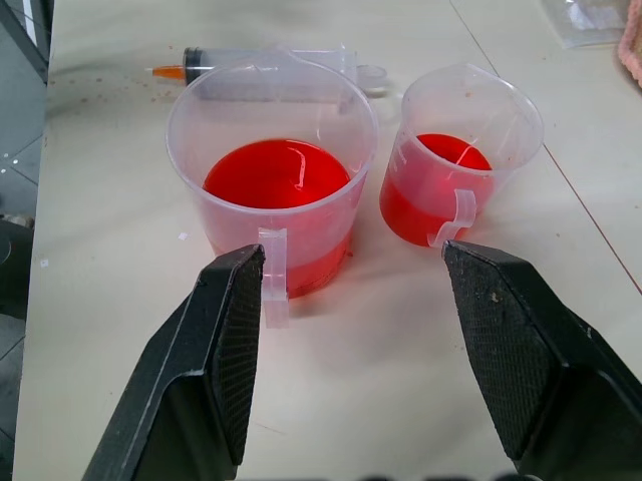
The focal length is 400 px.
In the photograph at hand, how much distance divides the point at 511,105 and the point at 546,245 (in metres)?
0.103

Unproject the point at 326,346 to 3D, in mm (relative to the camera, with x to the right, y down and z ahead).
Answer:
(5, 62, 231)

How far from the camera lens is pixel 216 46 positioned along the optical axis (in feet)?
1.148

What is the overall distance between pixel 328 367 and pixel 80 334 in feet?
0.470

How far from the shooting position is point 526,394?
66 mm

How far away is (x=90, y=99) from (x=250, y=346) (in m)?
0.314

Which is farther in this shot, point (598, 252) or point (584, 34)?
point (584, 34)

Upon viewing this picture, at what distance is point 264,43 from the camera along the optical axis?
0.356m

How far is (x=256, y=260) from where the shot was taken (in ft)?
0.306

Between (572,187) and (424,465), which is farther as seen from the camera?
(572,187)

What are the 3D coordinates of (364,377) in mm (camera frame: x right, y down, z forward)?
(26, 77, 223)

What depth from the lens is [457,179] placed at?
213 mm

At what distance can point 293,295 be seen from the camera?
9.39 inches

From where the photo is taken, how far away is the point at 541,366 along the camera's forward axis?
62 millimetres

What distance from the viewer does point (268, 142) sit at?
0.774ft

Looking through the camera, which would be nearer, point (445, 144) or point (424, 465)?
point (424, 465)

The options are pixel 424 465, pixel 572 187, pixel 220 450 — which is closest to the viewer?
pixel 220 450

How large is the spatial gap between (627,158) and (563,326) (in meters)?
0.345

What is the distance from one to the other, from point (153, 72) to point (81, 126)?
0.069 metres

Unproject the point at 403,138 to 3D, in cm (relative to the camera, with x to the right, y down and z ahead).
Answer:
(4.8, -5.6, 22.3)

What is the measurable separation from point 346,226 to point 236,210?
0.068 metres

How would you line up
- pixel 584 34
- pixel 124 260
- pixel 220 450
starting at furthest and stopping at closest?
1. pixel 584 34
2. pixel 124 260
3. pixel 220 450

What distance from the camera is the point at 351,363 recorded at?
0.744 ft
